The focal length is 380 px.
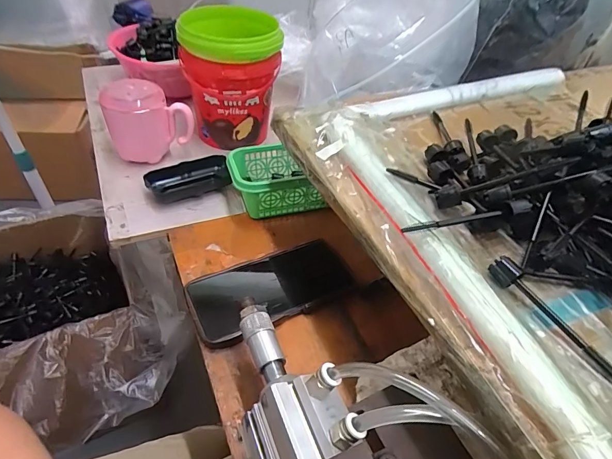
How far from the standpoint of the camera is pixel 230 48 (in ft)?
1.549

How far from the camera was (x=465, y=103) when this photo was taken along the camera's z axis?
1.372 feet

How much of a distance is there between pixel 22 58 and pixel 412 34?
3.812 ft

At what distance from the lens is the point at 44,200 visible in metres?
1.080

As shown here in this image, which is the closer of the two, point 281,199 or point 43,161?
point 281,199

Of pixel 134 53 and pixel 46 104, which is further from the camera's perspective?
pixel 46 104

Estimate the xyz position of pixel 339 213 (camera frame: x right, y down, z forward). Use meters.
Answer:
(0.025, -0.012, 0.302)

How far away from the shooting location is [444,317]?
0.722 feet

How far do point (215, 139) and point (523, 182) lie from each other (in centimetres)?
42.4

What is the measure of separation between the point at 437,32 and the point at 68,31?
50.42 inches

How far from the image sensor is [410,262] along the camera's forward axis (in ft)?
0.808

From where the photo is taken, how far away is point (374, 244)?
0.870ft

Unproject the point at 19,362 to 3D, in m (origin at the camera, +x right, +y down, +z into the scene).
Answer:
(-0.456, 0.211, 0.563)

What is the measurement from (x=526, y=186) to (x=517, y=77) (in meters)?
0.248

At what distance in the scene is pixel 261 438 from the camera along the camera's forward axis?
223 millimetres

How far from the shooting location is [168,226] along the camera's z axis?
445 mm

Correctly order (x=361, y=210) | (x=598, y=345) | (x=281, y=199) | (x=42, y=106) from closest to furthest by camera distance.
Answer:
1. (x=598, y=345)
2. (x=361, y=210)
3. (x=281, y=199)
4. (x=42, y=106)

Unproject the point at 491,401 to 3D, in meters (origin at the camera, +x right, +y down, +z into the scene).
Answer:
(0.093, 0.087, 0.189)

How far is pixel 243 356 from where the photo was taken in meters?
0.332

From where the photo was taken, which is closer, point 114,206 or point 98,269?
point 114,206

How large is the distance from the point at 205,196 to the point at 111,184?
12.6 centimetres

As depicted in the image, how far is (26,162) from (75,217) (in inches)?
13.86

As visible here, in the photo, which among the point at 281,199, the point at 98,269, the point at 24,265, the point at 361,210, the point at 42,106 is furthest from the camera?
the point at 42,106
